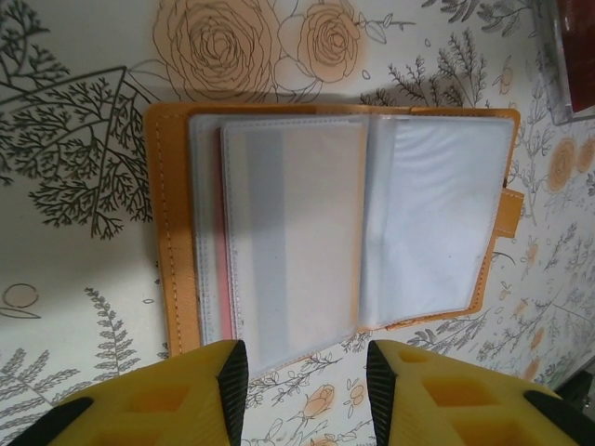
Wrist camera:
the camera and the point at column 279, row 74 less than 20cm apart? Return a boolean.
True
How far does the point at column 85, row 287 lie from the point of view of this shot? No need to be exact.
Somewhere near 11cm.
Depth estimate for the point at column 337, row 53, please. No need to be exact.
13cm or so.
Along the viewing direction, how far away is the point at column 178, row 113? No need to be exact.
I'd say 10cm.
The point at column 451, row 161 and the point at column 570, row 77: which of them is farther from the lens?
Looks like the point at column 570, row 77.
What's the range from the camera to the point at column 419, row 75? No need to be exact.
Close to 16cm.
